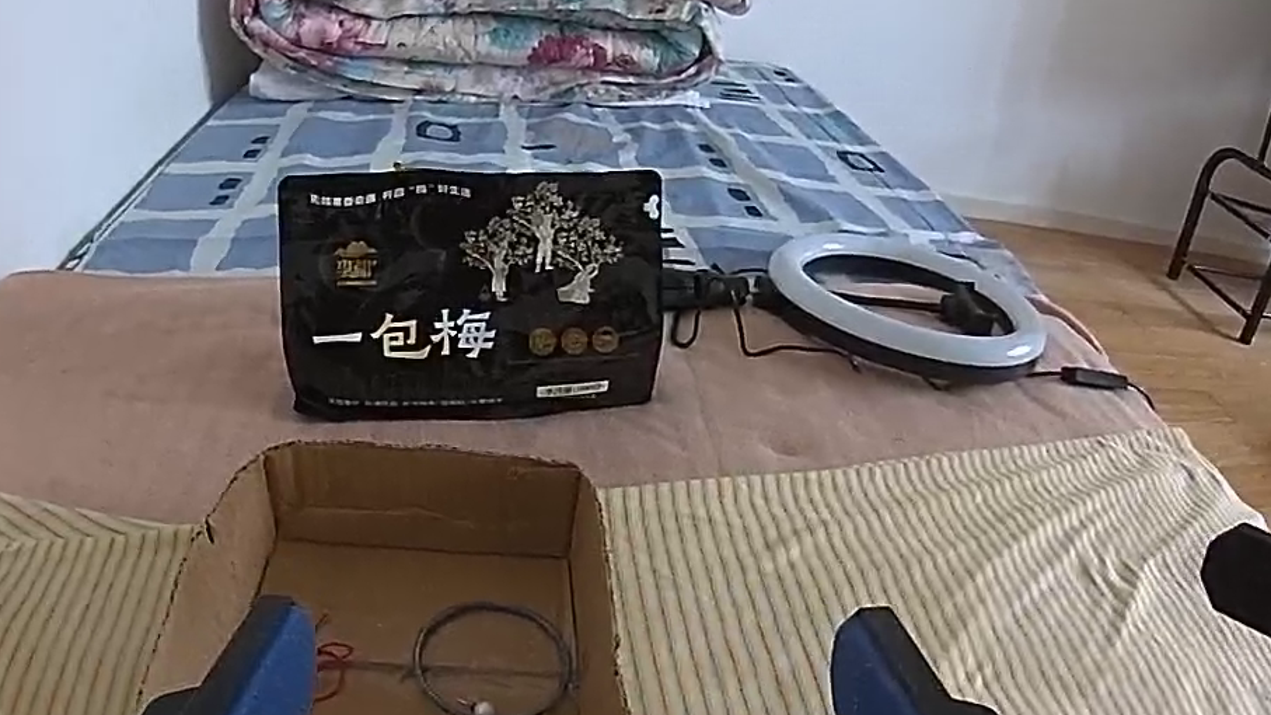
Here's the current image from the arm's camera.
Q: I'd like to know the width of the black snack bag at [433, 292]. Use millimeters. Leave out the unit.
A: 150
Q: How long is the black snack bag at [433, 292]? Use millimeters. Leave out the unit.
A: 230
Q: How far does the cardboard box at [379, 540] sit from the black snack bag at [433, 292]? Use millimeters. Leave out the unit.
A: 162
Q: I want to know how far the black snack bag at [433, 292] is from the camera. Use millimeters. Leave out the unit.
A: 517
